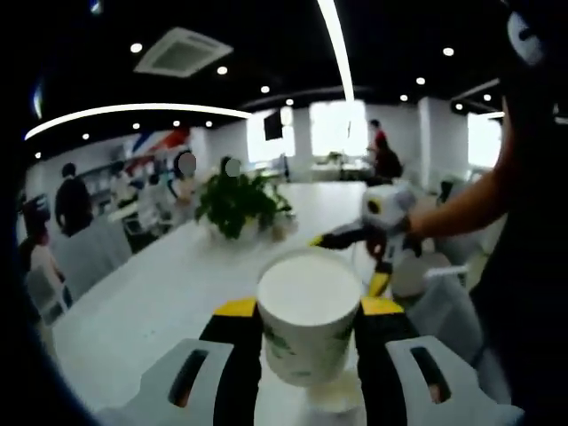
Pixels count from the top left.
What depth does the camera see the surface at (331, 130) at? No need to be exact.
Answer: 5.0 meters.
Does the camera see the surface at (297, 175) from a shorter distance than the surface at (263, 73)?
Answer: Nope.
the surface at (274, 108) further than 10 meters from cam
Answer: Nope.
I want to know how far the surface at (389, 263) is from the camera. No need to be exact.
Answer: 0.2 meters.
